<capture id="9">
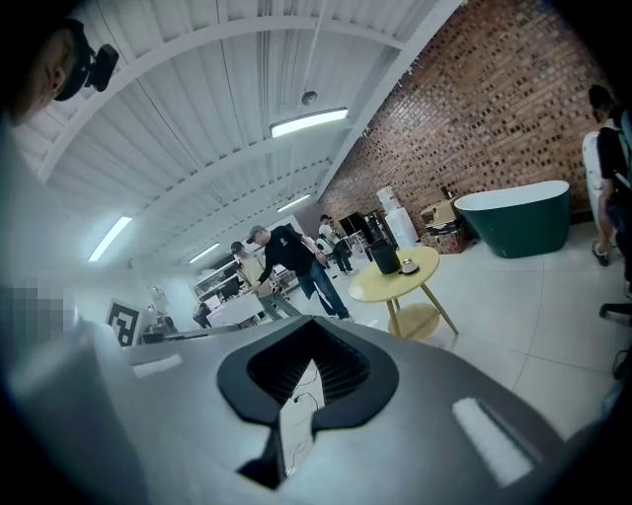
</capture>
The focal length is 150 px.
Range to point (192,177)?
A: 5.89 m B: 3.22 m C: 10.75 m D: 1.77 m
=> D
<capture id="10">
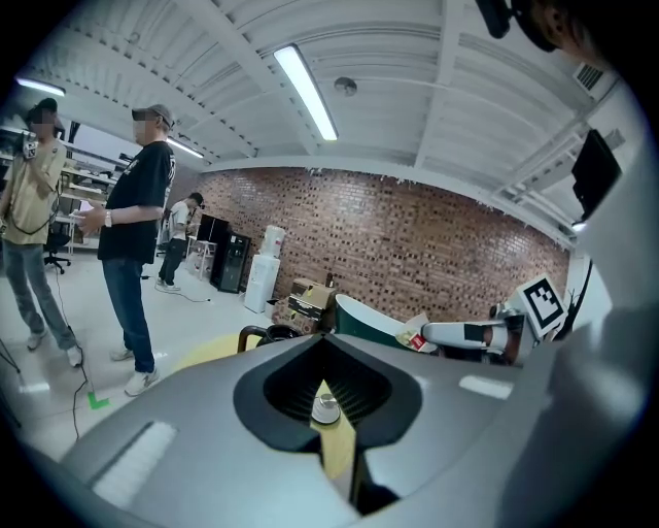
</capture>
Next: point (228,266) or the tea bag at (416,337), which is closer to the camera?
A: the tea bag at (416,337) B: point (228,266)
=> A
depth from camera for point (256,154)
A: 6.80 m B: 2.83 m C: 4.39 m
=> B
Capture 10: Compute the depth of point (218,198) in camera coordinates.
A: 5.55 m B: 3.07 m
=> B
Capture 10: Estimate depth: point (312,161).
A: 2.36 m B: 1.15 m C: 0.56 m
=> A
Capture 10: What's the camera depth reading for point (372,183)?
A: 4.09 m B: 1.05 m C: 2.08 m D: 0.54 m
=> C
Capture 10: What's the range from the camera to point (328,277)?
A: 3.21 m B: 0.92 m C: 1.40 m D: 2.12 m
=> D
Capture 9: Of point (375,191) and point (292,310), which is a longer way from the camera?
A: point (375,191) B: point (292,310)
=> A
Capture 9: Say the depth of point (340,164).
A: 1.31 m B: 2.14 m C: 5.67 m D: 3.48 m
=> D
